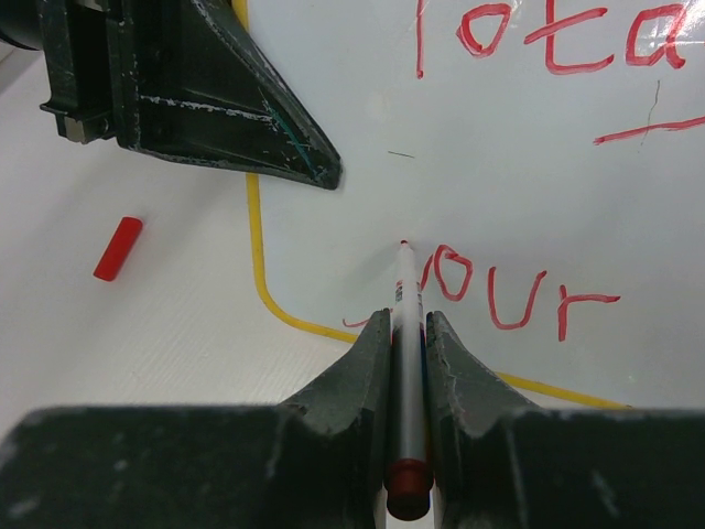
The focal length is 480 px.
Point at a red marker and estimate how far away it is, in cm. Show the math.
Location: (130, 225)
Edges: (102, 279), (134, 218)
Apparent span = √((134 − 102)² + (279 − 218)²) = 69 px
True span ≈ 4.3 cm
Depth = focal length × true span / apparent span = 480 × 4.3 / 69 = 29.9 cm
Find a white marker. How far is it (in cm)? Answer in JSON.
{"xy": [409, 478], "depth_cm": 8.4}
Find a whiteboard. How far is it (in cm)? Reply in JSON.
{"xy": [701, 217], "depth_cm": 18.4}
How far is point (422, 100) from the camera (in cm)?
18.6
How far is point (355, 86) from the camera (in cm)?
19.0
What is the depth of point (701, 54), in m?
0.157
